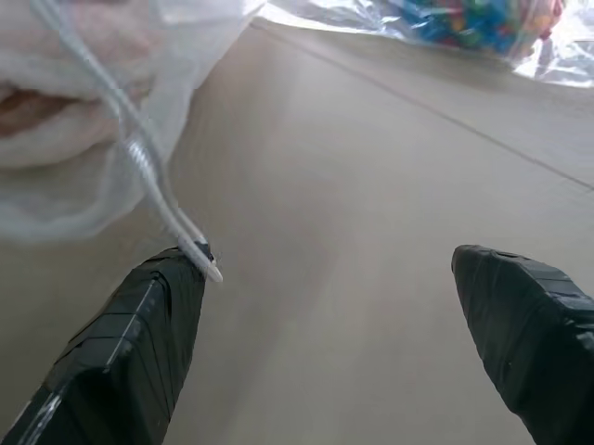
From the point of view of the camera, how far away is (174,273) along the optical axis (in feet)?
0.250

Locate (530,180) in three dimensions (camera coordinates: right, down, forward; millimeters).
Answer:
(143, -24, 218)

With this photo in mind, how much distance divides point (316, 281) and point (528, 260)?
0.263 ft

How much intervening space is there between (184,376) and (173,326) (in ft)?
0.045

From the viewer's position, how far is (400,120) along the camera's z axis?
223 mm

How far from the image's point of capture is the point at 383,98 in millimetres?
231

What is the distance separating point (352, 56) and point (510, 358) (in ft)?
0.736

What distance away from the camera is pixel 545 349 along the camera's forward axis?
0.065 metres

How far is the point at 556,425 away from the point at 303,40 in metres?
0.247

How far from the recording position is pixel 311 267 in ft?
0.484

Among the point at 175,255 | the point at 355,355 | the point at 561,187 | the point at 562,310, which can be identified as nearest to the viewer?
the point at 562,310

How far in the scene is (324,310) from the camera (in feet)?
0.450

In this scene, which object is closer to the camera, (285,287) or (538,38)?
(285,287)

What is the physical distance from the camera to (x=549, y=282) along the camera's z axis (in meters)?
0.068

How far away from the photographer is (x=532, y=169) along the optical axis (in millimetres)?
223

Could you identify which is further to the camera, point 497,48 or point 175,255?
point 497,48

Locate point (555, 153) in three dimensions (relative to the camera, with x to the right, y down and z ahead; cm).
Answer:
(17.2, -4.4, 23.7)

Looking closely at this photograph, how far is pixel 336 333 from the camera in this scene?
13.2 centimetres

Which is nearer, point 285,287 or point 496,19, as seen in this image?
point 285,287

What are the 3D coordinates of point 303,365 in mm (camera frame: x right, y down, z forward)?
(4, 47, 121)

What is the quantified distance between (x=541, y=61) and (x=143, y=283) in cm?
34.3

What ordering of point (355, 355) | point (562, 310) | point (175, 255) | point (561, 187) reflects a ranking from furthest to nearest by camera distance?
point (561, 187) > point (355, 355) > point (175, 255) > point (562, 310)
